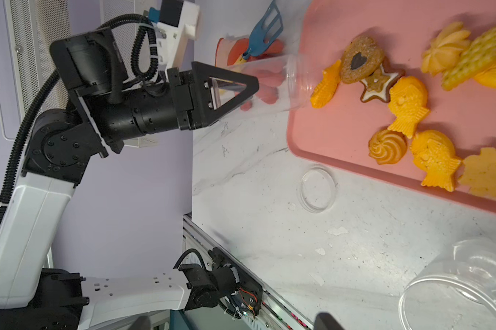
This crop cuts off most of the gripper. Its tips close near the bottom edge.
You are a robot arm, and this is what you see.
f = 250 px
[request] How much more must the gripper move forward for its fingers to be level with the pink plastic tray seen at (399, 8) in m?
[reply] 0.275 metres from the fingertips.
[request] How do I reposition the tool tip sideways and up or down so it's aimed at the pink plastic tray in m?
[reply] 0.190 metres to the right and 0.134 metres up, roughly.
